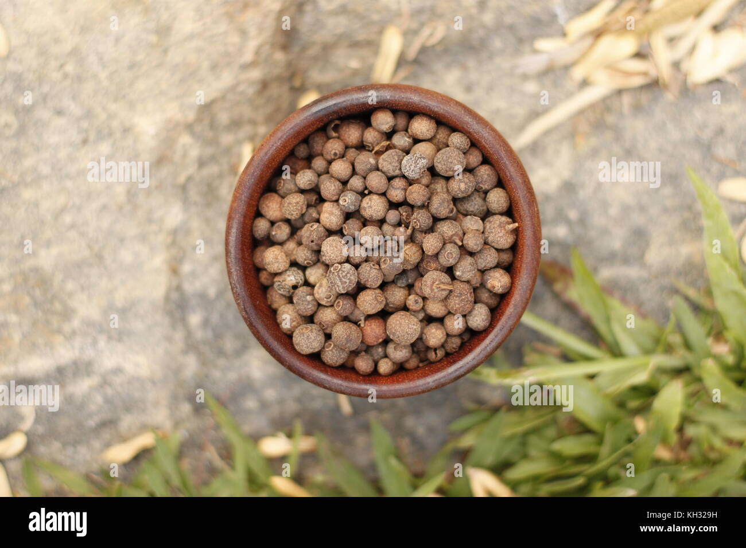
- dist the brown ceramic bowl at [270, 167] to the green leaf at [567, 369]? Answer in a sentence.
- Measured point to point, the brown ceramic bowl at [270, 167] and the green leaf at [567, 369] are 9.4 cm apart.
- what depth is the green grass blade at [593, 301] at
Answer in a sentence.
- The distance from the camera to the green grass blade at [593, 301] is 20.3 cm.
- Is it the point at [639, 163] or the pile of allspice berries at [411, 229] that's farther from the camera? Answer in a sentence.
- Of the point at [639, 163] and the pile of allspice berries at [411, 229], the camera is farther from the point at [639, 163].
